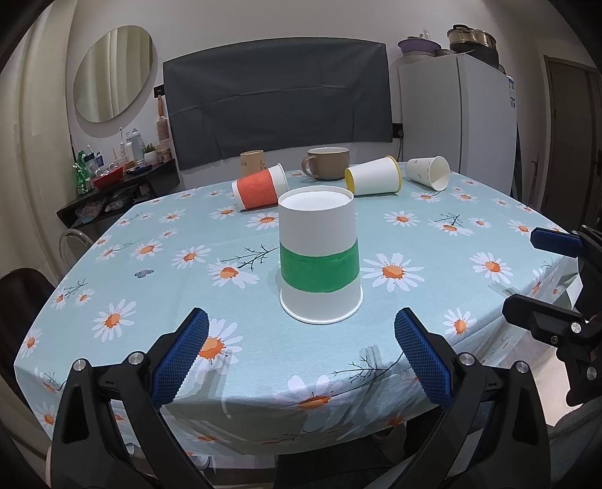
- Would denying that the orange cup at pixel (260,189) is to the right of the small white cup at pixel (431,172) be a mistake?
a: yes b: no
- b: no
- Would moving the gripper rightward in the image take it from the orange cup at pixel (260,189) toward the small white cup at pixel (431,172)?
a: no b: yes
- b: yes
